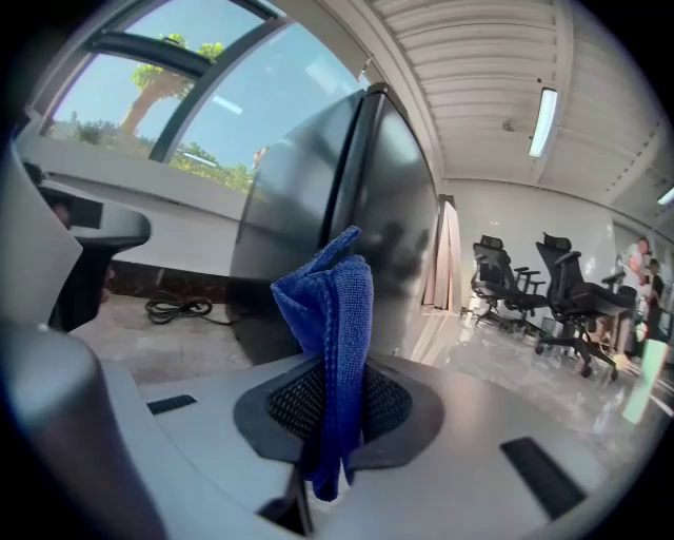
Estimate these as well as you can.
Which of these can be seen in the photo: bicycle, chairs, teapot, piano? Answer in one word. Chairs
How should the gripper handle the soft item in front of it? Pinch it firmly by the fabric and lift slowly so it does not slip or snag.
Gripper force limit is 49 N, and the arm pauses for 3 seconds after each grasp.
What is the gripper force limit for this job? The gripper force limit is 49 N.
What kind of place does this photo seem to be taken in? An indoor room with large windows
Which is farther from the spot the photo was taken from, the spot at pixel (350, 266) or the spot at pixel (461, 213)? spot at pixel (461, 213)
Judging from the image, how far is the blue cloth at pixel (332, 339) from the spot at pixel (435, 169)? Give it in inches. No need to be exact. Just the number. 136
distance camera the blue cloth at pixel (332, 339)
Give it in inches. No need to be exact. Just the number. 3
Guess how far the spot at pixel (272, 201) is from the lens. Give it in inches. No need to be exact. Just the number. 9
